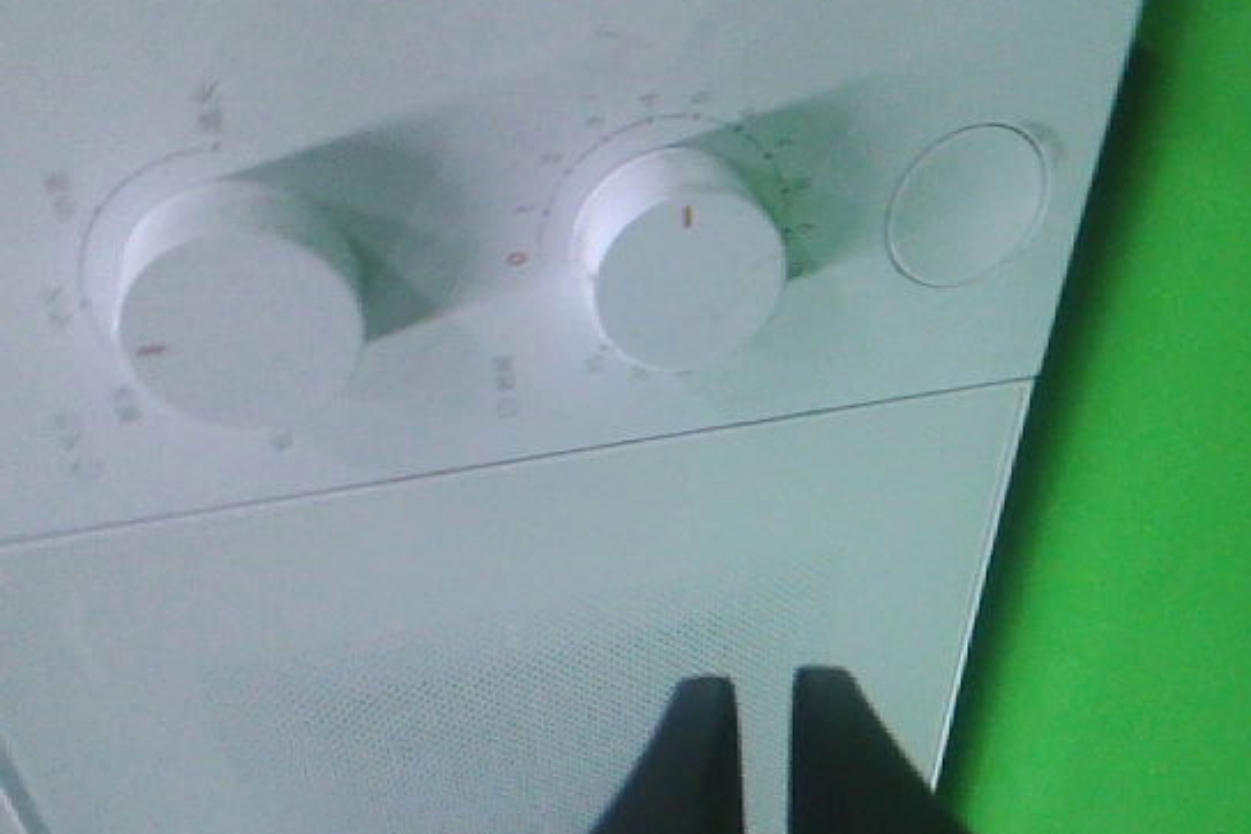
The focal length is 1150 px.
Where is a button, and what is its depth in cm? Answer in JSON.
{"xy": [966, 206], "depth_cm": 22.4}
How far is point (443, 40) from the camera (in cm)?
18.1
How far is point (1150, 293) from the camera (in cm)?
23.7
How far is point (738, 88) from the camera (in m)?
0.20
